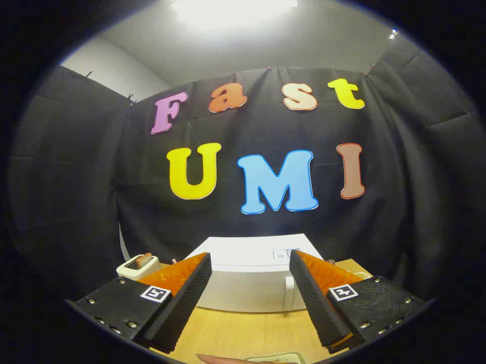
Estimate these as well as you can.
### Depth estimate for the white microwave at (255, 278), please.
Around 35.3 centimeters.

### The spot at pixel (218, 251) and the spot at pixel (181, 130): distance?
Around 72.5 centimeters.

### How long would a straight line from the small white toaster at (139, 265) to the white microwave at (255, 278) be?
Around 42.3 centimeters.

